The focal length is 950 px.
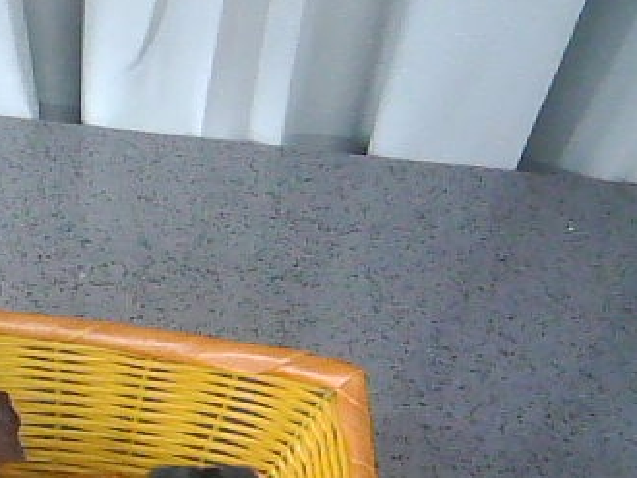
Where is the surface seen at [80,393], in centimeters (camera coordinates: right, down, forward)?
(-10.4, 6.8, 40.7)

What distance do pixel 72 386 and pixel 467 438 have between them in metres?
0.199

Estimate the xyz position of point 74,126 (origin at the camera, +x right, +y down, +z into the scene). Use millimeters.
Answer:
(-152, -71, 588)

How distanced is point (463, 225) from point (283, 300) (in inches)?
5.20

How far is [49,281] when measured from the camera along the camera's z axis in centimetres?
50.0

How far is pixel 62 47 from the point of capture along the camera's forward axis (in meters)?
0.568

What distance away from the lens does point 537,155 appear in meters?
0.647

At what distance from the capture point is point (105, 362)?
40.3 centimetres

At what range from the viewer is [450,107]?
595 millimetres

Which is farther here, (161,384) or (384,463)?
(384,463)

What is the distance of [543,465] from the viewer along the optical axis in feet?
1.573

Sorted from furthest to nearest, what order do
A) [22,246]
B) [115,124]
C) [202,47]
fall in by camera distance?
[115,124]
[202,47]
[22,246]

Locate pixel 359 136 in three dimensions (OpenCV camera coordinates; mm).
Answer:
(26, -66, 631)

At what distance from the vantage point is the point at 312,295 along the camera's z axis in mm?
529

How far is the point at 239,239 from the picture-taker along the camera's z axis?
549mm

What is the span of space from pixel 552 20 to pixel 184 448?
308mm

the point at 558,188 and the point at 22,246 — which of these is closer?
the point at 22,246

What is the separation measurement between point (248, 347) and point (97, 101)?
0.781ft

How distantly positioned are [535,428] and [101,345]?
22.8cm

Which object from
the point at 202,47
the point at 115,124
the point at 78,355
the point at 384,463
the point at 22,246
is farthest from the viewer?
the point at 115,124

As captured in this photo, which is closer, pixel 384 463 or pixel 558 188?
pixel 384 463

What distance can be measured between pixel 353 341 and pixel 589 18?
9.10 inches

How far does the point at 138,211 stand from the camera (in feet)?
1.801
